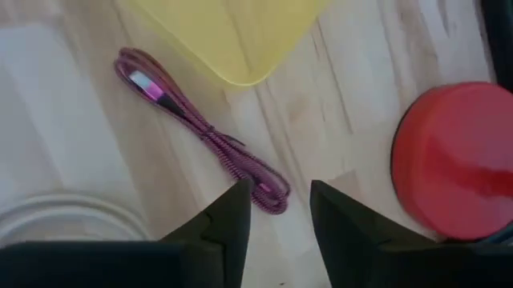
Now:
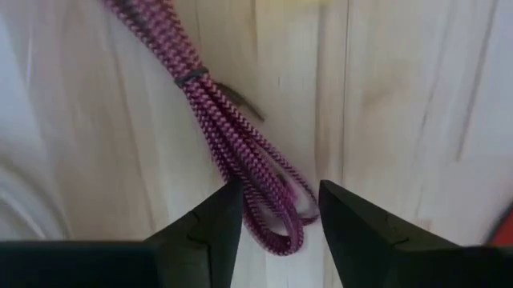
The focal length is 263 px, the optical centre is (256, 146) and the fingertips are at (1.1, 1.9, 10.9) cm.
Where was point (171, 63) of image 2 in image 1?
[198, 128]
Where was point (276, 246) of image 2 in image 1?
[270, 208]
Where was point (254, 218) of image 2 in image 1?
[256, 197]
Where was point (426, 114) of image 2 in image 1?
[323, 115]
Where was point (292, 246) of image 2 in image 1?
[281, 209]
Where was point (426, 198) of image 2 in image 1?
[345, 159]
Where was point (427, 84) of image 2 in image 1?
[316, 98]
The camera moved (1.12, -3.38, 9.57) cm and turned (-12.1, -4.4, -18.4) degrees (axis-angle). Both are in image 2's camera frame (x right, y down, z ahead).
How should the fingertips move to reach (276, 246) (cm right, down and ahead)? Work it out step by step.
Match in image 1: (270, 208)
Lens distortion: small
With the camera's turn undone = (270, 208) rotated by (12.1, 4.4, 18.4) degrees = (278, 157)
Disparity in y = 157 - 246 = -89 px
Pixels from centre = 157 - 146 = 11 px
Depth = (focal length * move down - pixels from centre * move ahead) / disparity = (263 * (-3.38) - 11 * 9.57) / (-89) = (-888.94 - 105.27) / (-89) = -994.21 / (-89) = 11.2 cm
Right of the camera = (x - centre x) * depth / focal length = (276 - 256) * 11.2 / 263 = 0.9 cm
Down from the camera = (y - centre y) * depth / focal length = (246 - 146) * 11.2 / 263 = 4.3 cm
From the fingertips = (right, down, depth) - fingertips = (0.9, 4.3, 11.2) - (1.1, 1.9, 10.9) = (-0.2, 2.4, 0.3) cm
If I closed now, would that point be between the fingertips? no
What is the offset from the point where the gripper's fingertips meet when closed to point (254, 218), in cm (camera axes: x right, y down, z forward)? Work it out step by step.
Match in image 1: (256, 197)
Lens distortion: small
With the camera's turn undone = (256, 197) rotated by (12.1, 4.4, 18.4) degrees = (269, 142)
Disparity in y = 142 - 218 = -76 px
Pixels from centre = 142 - 146 = -4 px
Depth = (focal length * move down - pixels from centre * move ahead) / disparity = (263 * (-3.38) - (-4) * 9.57) / (-76) = (-888.94 - (-38.28)) / (-76) = -850.66 / (-76) = 11.2 cm
Right of the camera = (x - centre x) * depth / focal length = (254 - 256) * 11.2 / 263 = -0.1 cm
Down from the camera = (y - centre y) * depth / focal length = (218 - 146) * 11.2 / 263 = 3.1 cm
From the fingertips = (right, down, depth) - fingertips = (-0.1, 3.1, 11.2) - (1.1, 1.9, 10.9) = (-1.2, 1.2, 0.3) cm
If I closed now, would that point be between the fingertips? maybe
